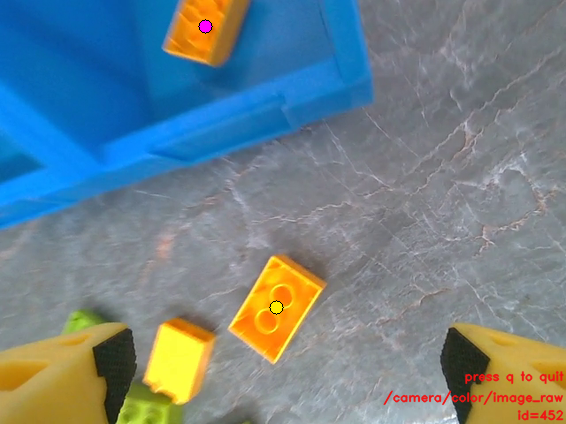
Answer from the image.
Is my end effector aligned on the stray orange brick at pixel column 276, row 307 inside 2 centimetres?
no

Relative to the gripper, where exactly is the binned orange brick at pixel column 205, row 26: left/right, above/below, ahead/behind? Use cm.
left by 4.9; up by 8.1; forward by 16.5

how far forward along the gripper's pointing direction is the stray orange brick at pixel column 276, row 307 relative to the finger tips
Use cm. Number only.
7.6

